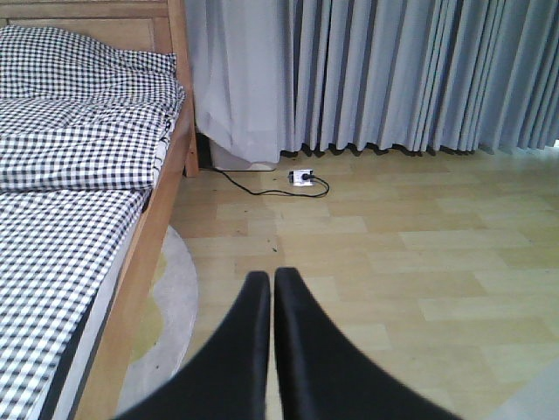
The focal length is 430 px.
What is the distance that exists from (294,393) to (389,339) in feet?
4.34

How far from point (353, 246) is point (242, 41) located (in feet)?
3.34

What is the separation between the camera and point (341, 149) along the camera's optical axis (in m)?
2.36

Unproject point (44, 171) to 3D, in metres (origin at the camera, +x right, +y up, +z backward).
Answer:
(-0.531, 0.048, -1.026)

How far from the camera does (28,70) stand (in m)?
1.56

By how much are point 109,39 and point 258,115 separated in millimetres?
712

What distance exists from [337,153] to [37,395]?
6.578ft

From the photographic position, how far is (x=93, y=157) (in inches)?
41.73

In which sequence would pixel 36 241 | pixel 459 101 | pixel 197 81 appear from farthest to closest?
1. pixel 459 101
2. pixel 197 81
3. pixel 36 241

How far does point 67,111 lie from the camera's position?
126.1 centimetres

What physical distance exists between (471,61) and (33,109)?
1923mm

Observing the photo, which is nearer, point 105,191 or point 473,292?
point 105,191

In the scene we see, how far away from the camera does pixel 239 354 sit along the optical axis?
0.253 ft

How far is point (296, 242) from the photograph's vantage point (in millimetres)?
1689

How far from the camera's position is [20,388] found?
0.60 m

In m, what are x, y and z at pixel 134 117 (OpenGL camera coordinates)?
(-0.392, 0.213, -1.247)

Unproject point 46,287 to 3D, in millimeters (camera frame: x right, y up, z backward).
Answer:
(-390, -166, -761)

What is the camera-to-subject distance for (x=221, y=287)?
1466mm

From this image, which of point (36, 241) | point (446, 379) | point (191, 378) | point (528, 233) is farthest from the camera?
point (528, 233)

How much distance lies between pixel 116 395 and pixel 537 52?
2.32 metres

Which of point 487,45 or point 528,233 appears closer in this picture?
point 528,233

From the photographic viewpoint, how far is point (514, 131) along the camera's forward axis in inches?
91.88

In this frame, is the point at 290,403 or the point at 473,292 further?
the point at 473,292
